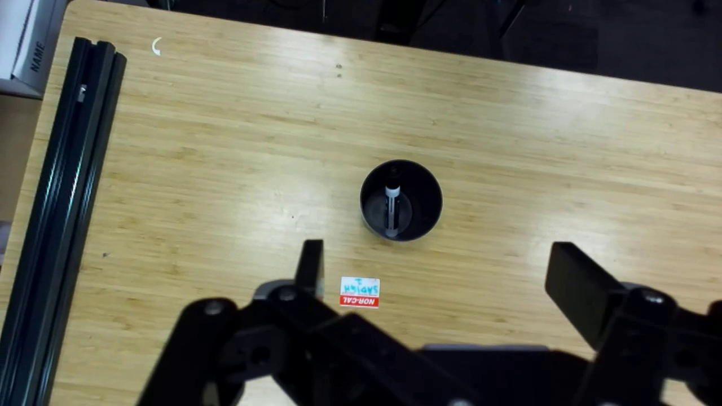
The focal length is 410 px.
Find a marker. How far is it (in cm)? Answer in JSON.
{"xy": [391, 212], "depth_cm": 50.2}
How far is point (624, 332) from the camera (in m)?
0.09
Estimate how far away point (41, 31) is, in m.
0.67
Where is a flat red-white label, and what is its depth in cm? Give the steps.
Pixel: (359, 292)
Edges: (340, 291), (379, 293)
Apparent size = √((379 - 340)² + (293 - 291)²) = 39 px
Real size ≈ 5.2 cm
Distance = focal length × real size / apparent size = 410 × 5.2 / 39 = 54.7 cm
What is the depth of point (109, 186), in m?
0.54
